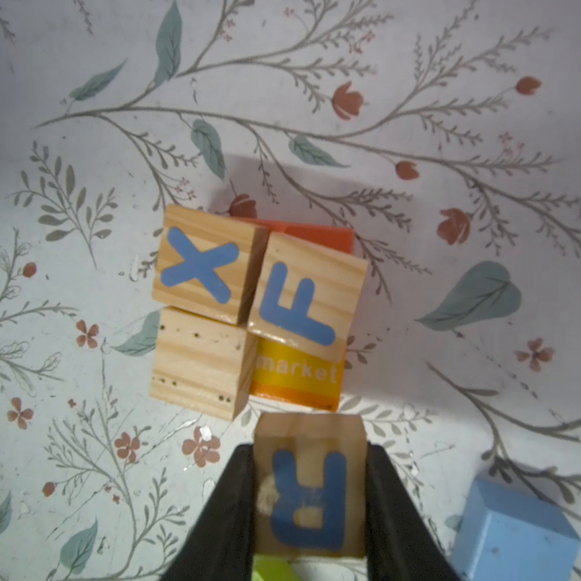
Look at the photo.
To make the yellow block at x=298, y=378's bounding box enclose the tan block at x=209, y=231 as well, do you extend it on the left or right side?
left
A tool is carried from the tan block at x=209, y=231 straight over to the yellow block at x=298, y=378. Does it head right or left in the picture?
right
